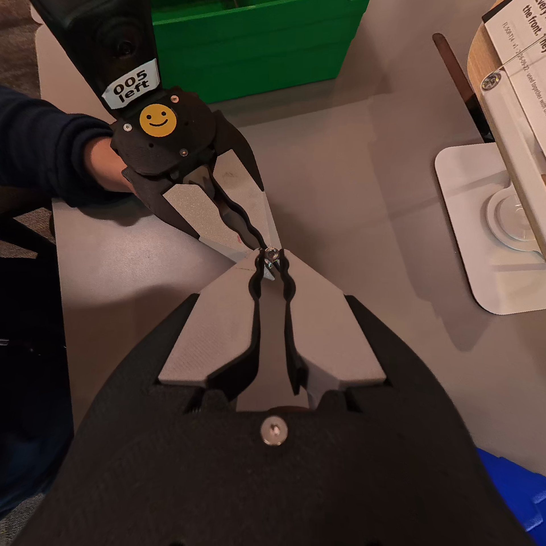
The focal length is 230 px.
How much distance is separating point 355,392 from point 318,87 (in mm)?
407

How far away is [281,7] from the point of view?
228 mm

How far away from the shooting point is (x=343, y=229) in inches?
11.46

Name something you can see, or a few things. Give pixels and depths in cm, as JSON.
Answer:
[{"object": "green bin", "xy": [251, 44], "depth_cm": 25.6}, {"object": "nut", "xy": [272, 254], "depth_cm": 15.5}]

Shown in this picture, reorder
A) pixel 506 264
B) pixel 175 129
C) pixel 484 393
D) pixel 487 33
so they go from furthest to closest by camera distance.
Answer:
1. pixel 506 264
2. pixel 484 393
3. pixel 487 33
4. pixel 175 129

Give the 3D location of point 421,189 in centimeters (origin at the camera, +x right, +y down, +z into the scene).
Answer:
(19.6, -11.0, 30.4)

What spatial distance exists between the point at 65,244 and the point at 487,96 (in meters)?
0.452

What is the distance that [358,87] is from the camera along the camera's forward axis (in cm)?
33.4

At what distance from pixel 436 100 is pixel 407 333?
33.6 centimetres

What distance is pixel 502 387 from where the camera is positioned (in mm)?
258

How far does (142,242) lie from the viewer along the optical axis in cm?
28.1

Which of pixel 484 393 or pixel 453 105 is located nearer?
pixel 484 393

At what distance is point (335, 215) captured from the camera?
11.59 inches

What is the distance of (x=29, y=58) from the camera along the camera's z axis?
123.5cm

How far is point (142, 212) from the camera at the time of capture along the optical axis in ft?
0.946

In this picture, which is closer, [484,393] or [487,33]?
[487,33]

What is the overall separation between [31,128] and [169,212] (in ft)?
0.673

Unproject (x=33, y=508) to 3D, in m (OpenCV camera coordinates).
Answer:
(-0.883, 0.867, 0.845)
